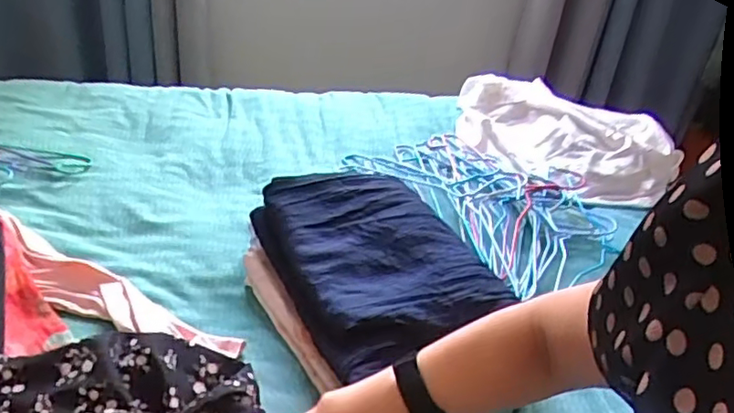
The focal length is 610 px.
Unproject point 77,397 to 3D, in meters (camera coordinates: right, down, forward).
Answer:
(-0.281, 0.185, 0.594)

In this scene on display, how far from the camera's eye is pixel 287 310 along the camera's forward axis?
0.736m

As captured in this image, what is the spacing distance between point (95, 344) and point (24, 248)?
25.5cm

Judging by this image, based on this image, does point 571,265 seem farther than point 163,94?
No

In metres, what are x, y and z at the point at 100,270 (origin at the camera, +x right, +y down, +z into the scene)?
(-0.333, 0.080, 0.767)

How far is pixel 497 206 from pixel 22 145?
792mm

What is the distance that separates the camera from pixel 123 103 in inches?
47.51

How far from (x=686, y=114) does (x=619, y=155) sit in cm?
122.8

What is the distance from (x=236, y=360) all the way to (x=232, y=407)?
68mm

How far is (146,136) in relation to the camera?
1.114 meters

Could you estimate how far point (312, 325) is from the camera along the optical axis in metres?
0.660

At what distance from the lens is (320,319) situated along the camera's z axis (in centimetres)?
66.3

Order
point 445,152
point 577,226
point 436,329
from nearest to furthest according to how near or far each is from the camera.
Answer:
point 436,329 → point 577,226 → point 445,152

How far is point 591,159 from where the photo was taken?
1.128m

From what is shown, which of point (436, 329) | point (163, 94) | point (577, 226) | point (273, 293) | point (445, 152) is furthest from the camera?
point (163, 94)

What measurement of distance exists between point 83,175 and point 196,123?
0.872ft

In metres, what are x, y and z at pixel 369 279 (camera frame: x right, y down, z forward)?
(0.003, 0.086, 0.729)

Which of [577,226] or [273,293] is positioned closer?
[273,293]

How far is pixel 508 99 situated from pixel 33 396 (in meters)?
1.023

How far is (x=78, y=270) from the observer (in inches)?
30.22

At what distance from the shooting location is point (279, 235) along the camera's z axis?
76.8cm

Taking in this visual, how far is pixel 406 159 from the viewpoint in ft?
3.716

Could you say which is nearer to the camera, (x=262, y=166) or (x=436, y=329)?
(x=436, y=329)
